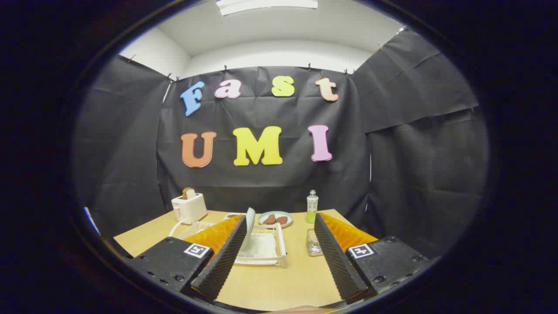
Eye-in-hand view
<question>Depth ordering question: the white toaster near (189,206) in front of the point at (248,67) relative to the camera?
(a) Yes
(b) No</question>
<answer>(a)</answer>
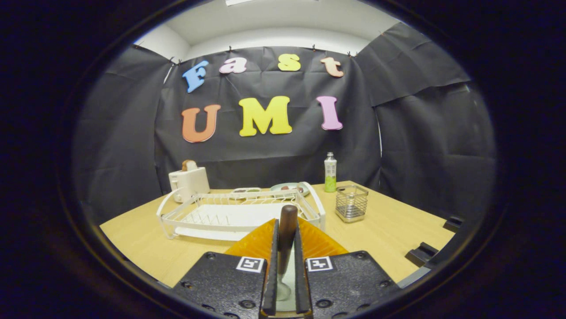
<question>Depth ordering question: the point at (371,239) in front of the spoon near (286,242) relative to the camera?
(a) No
(b) Yes</question>
<answer>(a)</answer>
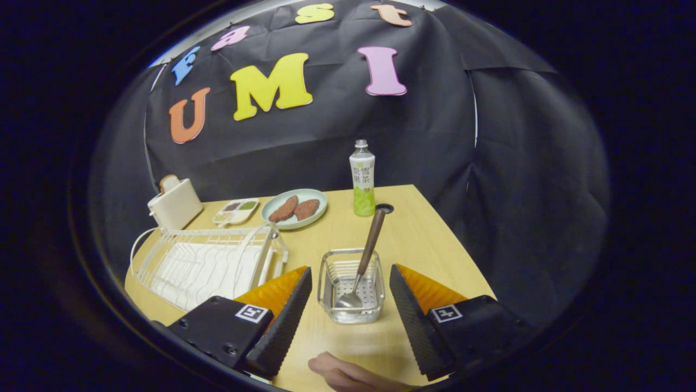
<question>Depth ordering question: the basket near (347,286) in front of the spoon near (363,261) relative to the camera?
(a) No
(b) Yes</question>
<answer>(a)</answer>
